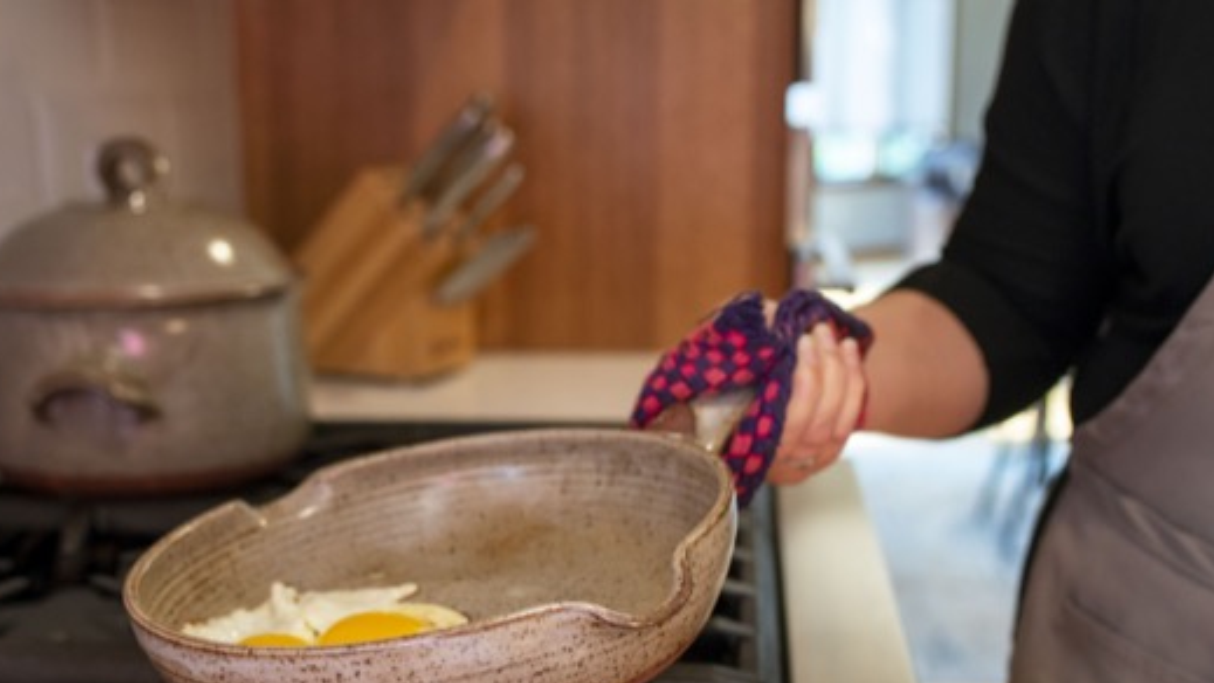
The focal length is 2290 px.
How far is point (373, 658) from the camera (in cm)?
96.4
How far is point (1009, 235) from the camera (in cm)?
138.1
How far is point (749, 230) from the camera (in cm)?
206.1
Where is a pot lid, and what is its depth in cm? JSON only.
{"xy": [129, 246], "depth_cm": 143.4}
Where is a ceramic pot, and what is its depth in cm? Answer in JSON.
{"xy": [136, 345], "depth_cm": 142.3}
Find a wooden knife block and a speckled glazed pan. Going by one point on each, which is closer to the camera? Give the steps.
Wooden knife block: at (382, 286), depth ~ 193.8 cm
Speckled glazed pan: at (471, 546), depth ~ 121.3 cm
Depths: 121.3 < 193.8
Closer: speckled glazed pan
